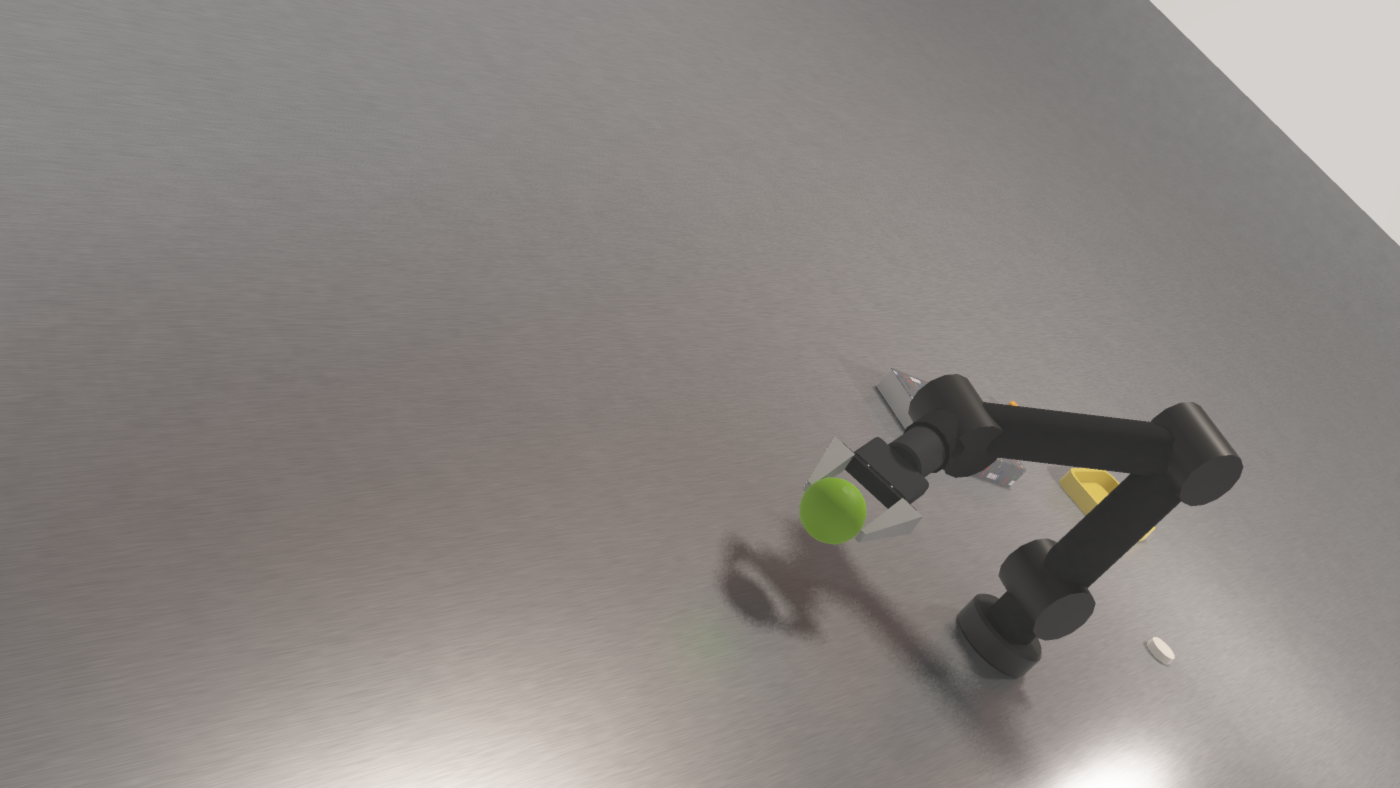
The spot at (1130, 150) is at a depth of 5.54 metres.
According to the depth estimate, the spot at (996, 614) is 2.71 metres from the camera.
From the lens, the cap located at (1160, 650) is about 3.08 metres away.
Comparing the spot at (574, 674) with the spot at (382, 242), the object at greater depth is the spot at (382, 242).
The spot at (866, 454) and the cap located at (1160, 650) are 0.75 metres apart.
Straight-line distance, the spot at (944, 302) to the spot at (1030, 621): 1.04 metres.
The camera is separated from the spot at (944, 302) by 3.63 metres.
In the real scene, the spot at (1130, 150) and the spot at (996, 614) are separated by 3.03 metres, point to point.
